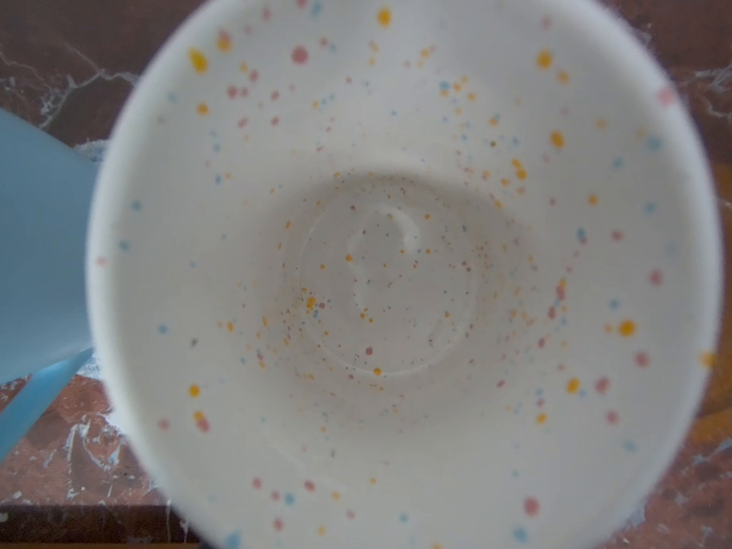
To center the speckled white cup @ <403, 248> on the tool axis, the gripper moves 2 centimeters to the right and 4 centimeters up.
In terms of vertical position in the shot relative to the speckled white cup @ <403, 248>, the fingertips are further down.
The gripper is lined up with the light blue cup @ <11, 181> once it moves 8 centimeters to the left and 7 centimeters up.
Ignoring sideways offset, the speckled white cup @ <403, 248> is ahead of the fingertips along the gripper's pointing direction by 6 centimeters.
